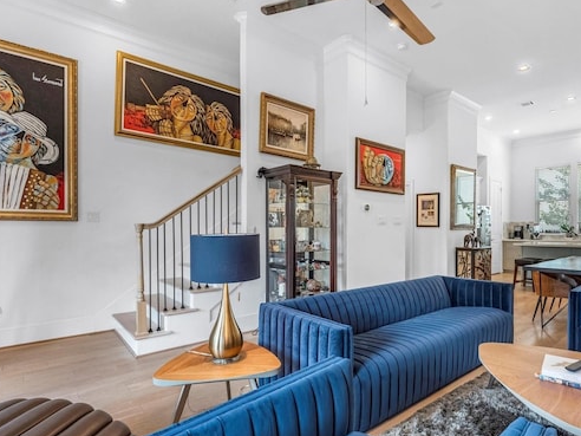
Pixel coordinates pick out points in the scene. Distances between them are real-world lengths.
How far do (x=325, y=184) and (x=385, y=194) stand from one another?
1187mm

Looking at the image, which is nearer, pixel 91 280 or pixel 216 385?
pixel 216 385

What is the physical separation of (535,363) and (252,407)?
1.83 meters

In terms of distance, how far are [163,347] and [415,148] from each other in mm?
5468

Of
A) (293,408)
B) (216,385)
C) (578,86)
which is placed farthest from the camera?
(578,86)

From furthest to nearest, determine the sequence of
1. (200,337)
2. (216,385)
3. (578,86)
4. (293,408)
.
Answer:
(578,86), (200,337), (216,385), (293,408)

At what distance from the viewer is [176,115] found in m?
4.77

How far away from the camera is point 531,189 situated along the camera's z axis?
8.56 meters

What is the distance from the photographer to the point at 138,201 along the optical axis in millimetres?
4605

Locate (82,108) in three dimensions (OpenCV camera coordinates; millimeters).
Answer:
(-2392, -1271, 4264)

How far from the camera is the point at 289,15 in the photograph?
4111mm

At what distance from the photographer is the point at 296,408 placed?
3.99 ft

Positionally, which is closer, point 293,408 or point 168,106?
point 293,408

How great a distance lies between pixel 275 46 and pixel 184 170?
2.05m

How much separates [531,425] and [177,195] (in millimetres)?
4642

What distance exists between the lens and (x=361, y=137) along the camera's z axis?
472 centimetres

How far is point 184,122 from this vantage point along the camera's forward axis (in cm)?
484

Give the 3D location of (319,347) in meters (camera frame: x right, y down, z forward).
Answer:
(0.17, 0.75, 1.96)

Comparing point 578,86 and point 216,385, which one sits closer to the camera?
point 216,385

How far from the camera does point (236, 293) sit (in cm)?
426

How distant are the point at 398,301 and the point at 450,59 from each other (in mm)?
3858

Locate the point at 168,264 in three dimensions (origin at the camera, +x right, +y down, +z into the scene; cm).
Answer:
(-161, 62, 477)

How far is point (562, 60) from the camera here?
185 inches
